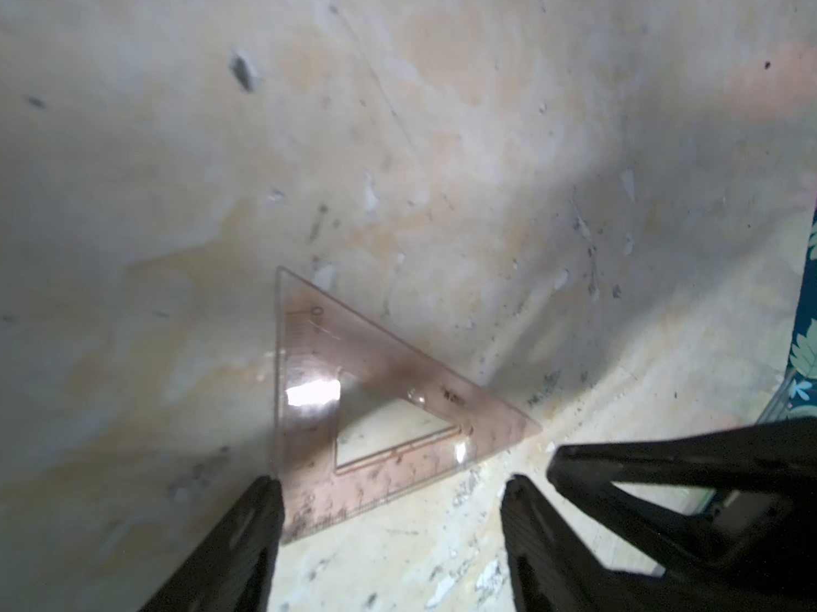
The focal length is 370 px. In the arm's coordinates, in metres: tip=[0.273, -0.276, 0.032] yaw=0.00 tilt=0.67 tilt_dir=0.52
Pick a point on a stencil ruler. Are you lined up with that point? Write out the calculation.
Stencil ruler: pixel (329, 343)
Where the gripper would land, going straight down: (357, 451)
Offset right in the picture ≈ -0.008 m
Offset up in the picture ≈ 0.034 m
Picture right, in the arm's axes = (cos(yaw), sin(yaw)) = (cos(0.00), sin(0.00)) = (1.000, 0.000)
Picture up, in the arm's axes = (-sin(yaw), cos(yaw)) = (0.000, 1.000)
Move = offset right × picture right + offset up × picture up = -0.008 × (1.000, 0.000) + 0.034 × (0.000, 1.000) = (-0.008, 0.034) m
New position = tip + move = (0.273, -0.276) + (-0.008, 0.034) = (0.265, -0.242) m
Length of the move = √((-0.008)² + 0.034²) = 0.035 m
Lined up (within 0.02 m)? 0.035 ≥ 0.02, so no
